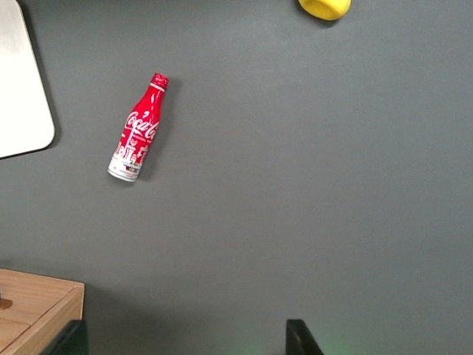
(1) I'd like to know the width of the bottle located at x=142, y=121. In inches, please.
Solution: 2.0
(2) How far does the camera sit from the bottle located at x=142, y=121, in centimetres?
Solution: 55.7
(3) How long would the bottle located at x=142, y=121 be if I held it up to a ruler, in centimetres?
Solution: 18.5
